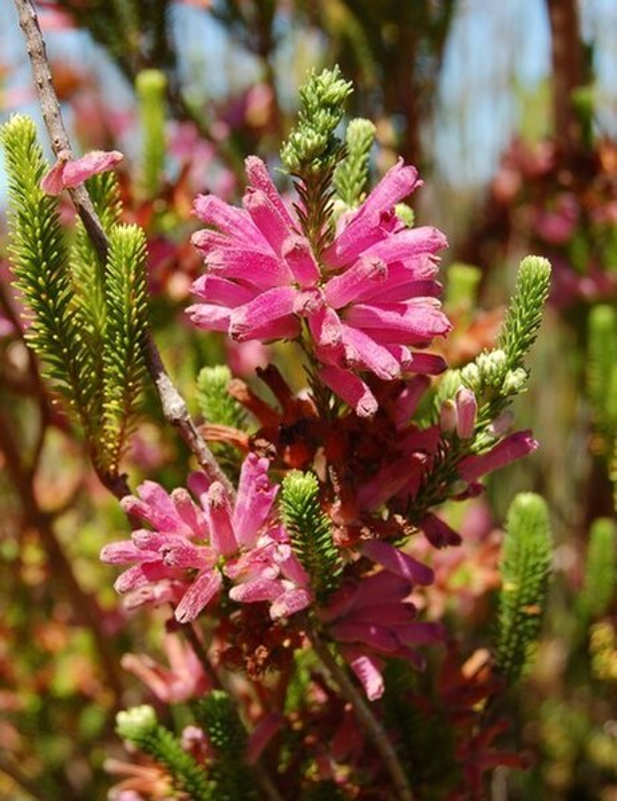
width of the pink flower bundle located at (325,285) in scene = 4.9cm
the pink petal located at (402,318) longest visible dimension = 1.9cm
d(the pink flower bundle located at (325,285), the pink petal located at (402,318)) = 1.5cm
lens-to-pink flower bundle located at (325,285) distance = 27.3cm
